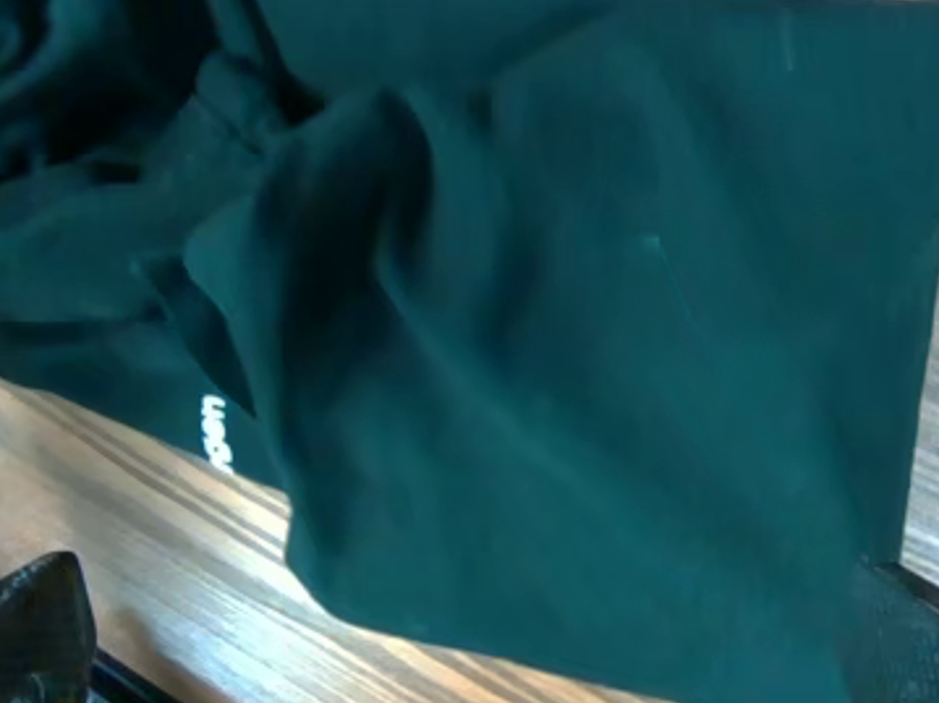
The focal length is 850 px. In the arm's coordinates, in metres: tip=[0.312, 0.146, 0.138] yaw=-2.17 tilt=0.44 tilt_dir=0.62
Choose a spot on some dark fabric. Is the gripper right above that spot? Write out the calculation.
Dark fabric: pixel (511, 220)
Where the gripper would land: (680, 326)
Offset right in the image ≈ -0.039 m
Offset up in the image ≈ 0.022 m
Image right, in the arm's axes = (cos(yaw), sin(yaw)) = (cos(-2.17), sin(-2.17)) = (-0.564, -0.826)
Image up, in the arm's axes = (-sin(yaw), cos(yaw)) = (0.826, -0.564)
Move = offset right × image right + offset up × image up = -0.039 × (-0.564, -0.826) + 0.022 × (0.826, -0.564) = (0.040, 0.020) m
Goal = tip + move = (0.312, 0.146) + (0.040, 0.020) = (0.352, 0.166) m
Distance to move = √(0.040² + 0.020²) = 0.045 m
Lined up (within 0.02 m)? 0.045 ≥ 0.02, so no
